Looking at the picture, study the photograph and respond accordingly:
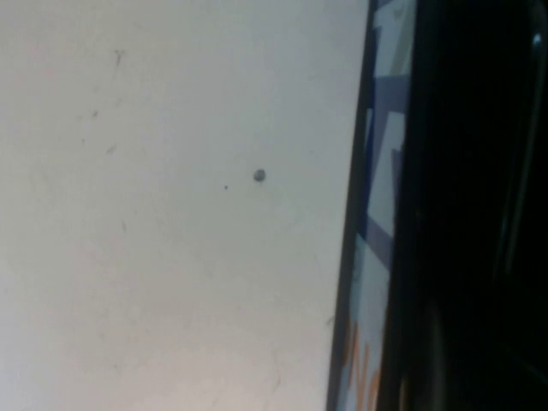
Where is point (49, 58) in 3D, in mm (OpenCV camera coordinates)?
(-57, -41, 135)

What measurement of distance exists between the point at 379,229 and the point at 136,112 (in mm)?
70

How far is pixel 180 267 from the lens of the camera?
0.14 meters

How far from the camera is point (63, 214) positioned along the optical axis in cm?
14.2

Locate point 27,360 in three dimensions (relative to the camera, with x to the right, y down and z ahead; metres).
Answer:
(-0.070, 0.041, 0.149)

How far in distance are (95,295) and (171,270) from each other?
0.89 inches

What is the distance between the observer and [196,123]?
0.14 metres

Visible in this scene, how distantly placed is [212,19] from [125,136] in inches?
1.49

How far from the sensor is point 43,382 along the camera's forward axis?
0.493 feet

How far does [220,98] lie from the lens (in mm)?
137

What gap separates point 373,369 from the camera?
0.12 meters

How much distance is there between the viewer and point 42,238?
0.14 meters

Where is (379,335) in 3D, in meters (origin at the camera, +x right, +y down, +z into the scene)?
(0.024, 0.026, 0.115)

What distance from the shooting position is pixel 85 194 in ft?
0.46

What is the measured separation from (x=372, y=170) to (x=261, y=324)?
0.06 meters

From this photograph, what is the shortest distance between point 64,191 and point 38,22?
43 millimetres

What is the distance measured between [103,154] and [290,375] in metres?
0.08

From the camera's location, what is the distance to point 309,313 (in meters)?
0.15
